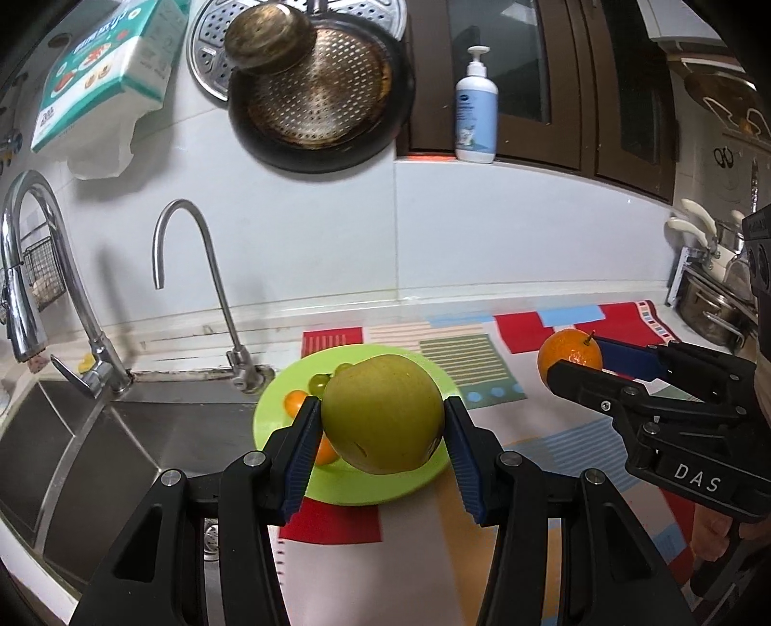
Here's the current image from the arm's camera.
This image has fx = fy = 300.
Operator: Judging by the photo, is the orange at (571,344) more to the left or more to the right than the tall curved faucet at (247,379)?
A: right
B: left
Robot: A
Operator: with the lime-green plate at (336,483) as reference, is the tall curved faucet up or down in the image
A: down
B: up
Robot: B
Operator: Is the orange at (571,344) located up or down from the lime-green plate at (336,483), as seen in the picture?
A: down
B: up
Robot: B
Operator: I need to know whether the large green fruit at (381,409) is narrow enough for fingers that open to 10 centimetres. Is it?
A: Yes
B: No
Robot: A
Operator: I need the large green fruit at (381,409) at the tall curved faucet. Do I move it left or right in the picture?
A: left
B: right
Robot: A
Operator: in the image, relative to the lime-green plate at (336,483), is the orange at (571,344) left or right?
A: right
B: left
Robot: A
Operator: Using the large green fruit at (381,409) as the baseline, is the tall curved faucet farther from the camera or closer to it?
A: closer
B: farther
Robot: B
